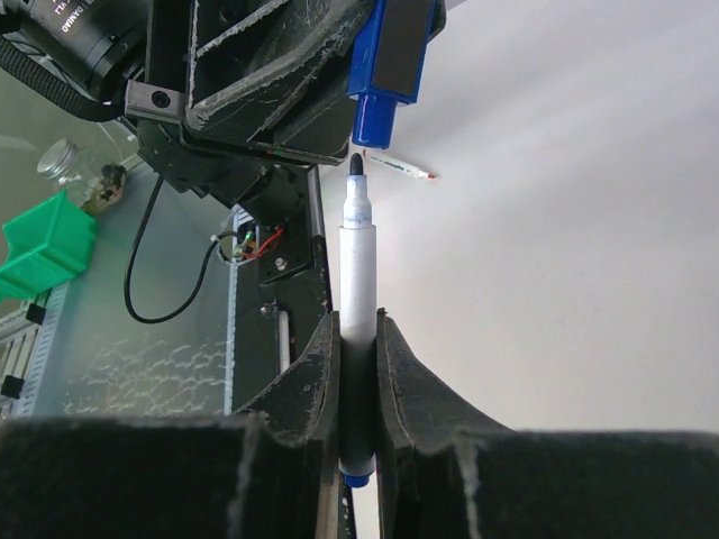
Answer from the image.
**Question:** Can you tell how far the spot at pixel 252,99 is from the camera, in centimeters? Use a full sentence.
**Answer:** Looking through the camera, the spot at pixel 252,99 is about 13.7cm away.

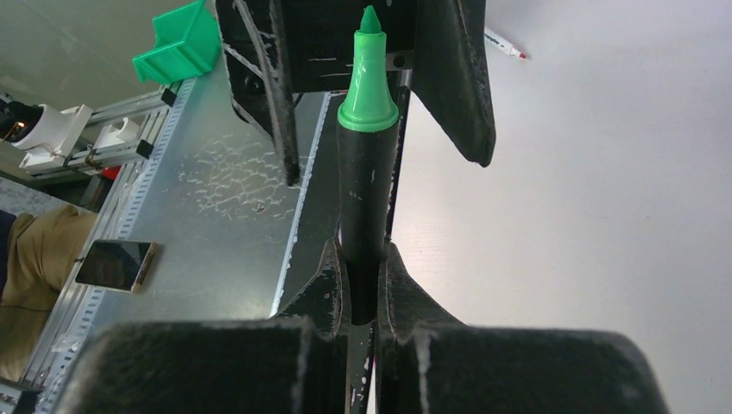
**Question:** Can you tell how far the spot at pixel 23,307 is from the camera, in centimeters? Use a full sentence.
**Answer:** Looking through the camera, the spot at pixel 23,307 is about 77.3cm away.

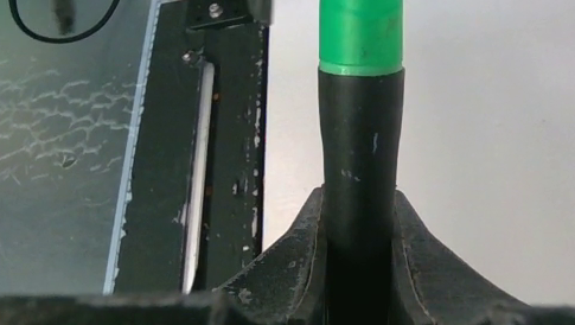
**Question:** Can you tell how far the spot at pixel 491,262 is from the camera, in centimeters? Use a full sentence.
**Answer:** Looking through the camera, the spot at pixel 491,262 is about 34.6cm away.

